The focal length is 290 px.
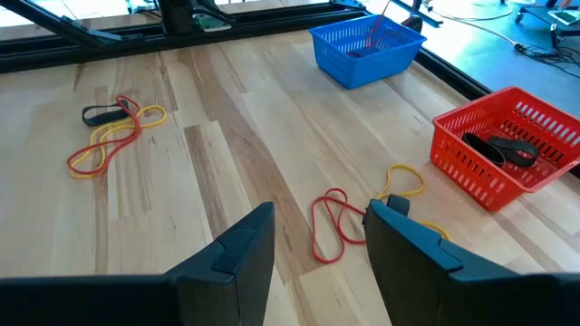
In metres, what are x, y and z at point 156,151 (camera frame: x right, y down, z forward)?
(-0.163, -0.014, 0.342)

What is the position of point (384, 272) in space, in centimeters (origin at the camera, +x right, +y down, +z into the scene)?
(2.6, 3.2, 8.5)

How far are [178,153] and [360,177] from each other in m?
0.21

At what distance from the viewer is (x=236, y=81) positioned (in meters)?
0.45

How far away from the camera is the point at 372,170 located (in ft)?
1.10

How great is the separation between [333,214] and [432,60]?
1.143 ft

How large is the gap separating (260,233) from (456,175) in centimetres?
30.7

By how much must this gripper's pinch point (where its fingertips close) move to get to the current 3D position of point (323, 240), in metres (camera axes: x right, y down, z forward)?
(0.016, 0.053, 0.164)

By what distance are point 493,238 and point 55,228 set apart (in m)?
0.41

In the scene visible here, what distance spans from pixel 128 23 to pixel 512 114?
2.149 feet

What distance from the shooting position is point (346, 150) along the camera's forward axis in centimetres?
35.6

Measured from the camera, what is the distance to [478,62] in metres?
2.37

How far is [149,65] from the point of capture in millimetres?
472

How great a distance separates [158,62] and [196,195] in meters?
0.29

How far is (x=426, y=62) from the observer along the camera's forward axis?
49.9 centimetres

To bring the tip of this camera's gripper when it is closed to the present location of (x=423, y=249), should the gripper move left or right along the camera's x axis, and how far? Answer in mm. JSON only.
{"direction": "right", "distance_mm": 19}

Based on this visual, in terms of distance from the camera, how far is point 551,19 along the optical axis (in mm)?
2668

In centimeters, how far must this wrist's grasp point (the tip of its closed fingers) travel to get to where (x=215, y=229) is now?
19.3

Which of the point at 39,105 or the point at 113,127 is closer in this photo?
the point at 113,127

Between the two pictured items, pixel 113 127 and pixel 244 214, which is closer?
pixel 244 214

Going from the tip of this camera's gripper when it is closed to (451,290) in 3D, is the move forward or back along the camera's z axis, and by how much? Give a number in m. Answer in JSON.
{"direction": "back", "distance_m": 0.053}

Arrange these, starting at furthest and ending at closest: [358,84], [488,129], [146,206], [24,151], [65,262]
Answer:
[358,84], [488,129], [24,151], [146,206], [65,262]

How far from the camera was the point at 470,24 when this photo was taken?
113.66 inches

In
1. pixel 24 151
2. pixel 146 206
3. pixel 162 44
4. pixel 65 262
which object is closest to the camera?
pixel 65 262

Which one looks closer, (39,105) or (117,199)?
(117,199)

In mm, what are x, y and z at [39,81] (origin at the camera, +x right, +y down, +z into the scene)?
(-378, -120, 429)

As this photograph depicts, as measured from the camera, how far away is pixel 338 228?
0.924ft
